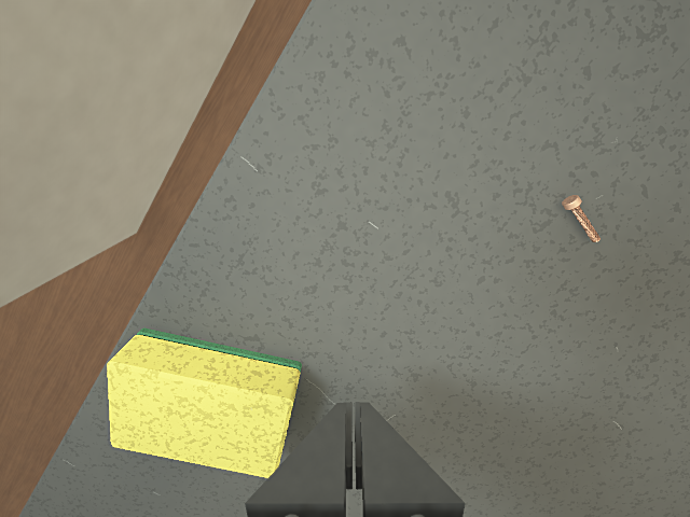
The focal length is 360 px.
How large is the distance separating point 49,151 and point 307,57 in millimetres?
668

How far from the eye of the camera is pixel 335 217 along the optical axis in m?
0.185

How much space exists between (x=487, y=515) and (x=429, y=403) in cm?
12.2

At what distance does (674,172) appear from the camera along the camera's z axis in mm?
168

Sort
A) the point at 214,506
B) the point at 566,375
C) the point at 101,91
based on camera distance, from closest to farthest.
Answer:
the point at 566,375
the point at 214,506
the point at 101,91

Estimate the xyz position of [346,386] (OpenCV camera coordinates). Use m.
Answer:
(0.001, 0.082, 0.229)

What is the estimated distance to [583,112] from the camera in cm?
16.0

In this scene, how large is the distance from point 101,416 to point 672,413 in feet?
1.243

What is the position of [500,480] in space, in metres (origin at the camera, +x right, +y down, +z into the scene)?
(0.112, 0.160, 0.256)

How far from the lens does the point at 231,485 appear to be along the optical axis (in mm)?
272

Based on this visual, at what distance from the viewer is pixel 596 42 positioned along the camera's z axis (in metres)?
0.150

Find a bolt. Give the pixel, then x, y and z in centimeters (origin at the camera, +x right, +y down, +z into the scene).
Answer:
(580, 215), at (11.5, -2.1, 17.3)

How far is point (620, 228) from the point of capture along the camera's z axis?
180 mm

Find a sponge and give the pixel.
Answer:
(201,402)

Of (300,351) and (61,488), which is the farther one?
(61,488)

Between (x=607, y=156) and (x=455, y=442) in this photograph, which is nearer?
(x=607, y=156)

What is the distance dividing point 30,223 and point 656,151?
90.7 cm

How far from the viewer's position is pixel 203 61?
2.933 ft

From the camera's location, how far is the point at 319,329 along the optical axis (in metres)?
0.213
